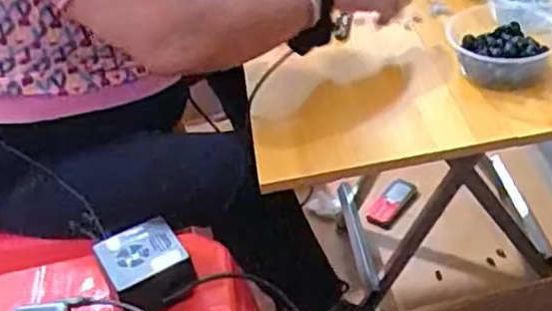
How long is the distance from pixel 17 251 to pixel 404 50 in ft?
2.186

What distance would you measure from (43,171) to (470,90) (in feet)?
1.936

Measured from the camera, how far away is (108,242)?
0.724 m

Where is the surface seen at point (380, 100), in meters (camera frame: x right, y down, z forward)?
(0.155, -0.081, 1.011)

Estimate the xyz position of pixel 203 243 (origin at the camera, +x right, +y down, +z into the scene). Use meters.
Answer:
(-0.078, 0.097, 0.783)

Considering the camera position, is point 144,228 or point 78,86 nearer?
point 144,228

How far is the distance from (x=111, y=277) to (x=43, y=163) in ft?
1.150

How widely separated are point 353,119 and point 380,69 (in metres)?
0.092

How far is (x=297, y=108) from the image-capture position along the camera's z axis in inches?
38.34

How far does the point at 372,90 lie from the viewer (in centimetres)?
101.8

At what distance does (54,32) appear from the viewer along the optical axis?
0.959 meters

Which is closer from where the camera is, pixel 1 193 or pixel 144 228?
pixel 144 228

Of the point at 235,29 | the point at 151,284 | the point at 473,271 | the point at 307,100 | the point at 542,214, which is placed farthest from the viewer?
the point at 542,214

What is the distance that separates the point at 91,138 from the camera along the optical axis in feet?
3.326

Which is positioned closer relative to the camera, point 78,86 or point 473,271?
point 78,86

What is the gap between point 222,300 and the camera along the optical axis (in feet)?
2.355

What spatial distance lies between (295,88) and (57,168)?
34.5 centimetres

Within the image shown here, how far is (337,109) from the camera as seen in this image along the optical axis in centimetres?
99.8

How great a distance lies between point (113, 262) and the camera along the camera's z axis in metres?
0.703

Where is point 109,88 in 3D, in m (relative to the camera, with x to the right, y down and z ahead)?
(-0.234, -0.095, 1.023)

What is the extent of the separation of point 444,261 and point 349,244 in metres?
0.257

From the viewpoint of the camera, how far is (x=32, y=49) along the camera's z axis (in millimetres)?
951

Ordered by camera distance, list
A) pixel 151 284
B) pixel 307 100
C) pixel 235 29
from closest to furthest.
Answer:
1. pixel 151 284
2. pixel 235 29
3. pixel 307 100
